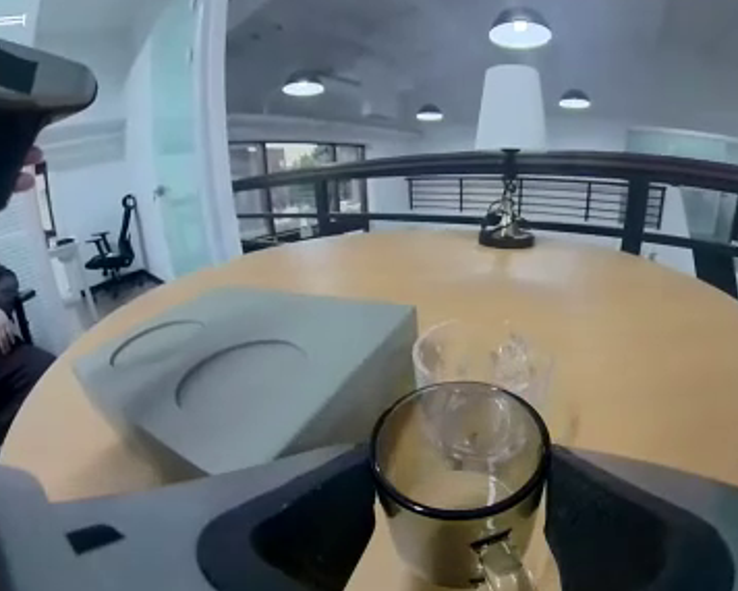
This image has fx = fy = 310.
Of pixel x=471, y=169 and the tray at pixel x=247, y=378, the one in front from the camera's view is the tray at pixel x=247, y=378.
Of pixel x=318, y=247 and the small table lamp at pixel x=508, y=139, the one in front from the camera's view is the small table lamp at pixel x=508, y=139.
Of pixel x=405, y=15 and pixel x=212, y=166, the one in front from the camera's view is pixel x=212, y=166.
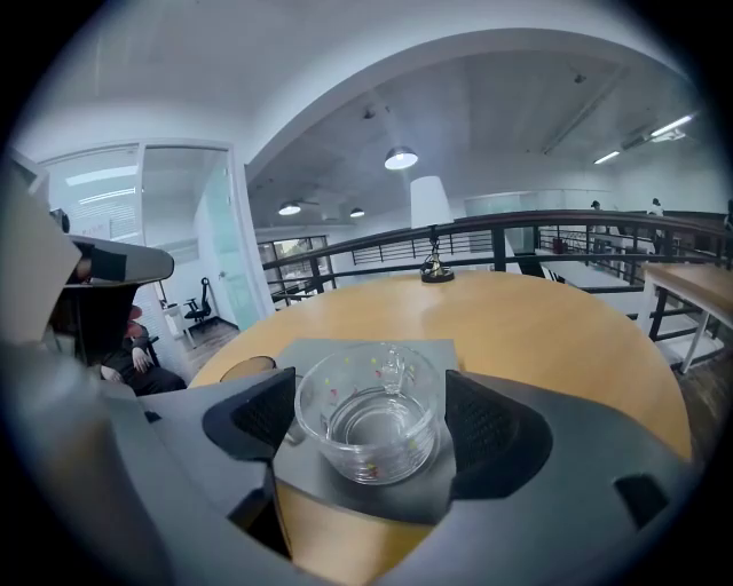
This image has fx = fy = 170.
Of pixel x=435, y=135 and pixel x=245, y=160, the one in front from the camera's view is pixel x=245, y=160.
Of pixel x=394, y=277 and pixel x=440, y=426, the one in front from the camera's view is pixel x=440, y=426.
Of pixel x=360, y=158 and pixel x=349, y=305, the one in front from the camera's view is pixel x=349, y=305.
